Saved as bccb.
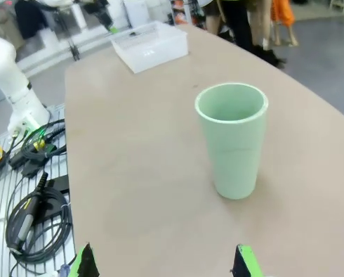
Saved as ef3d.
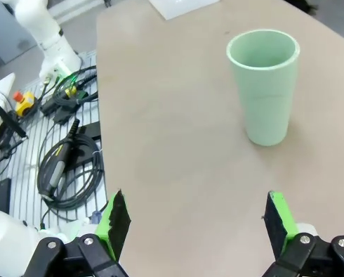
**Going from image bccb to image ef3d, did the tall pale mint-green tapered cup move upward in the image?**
Yes.

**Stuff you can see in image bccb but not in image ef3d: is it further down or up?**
Up.

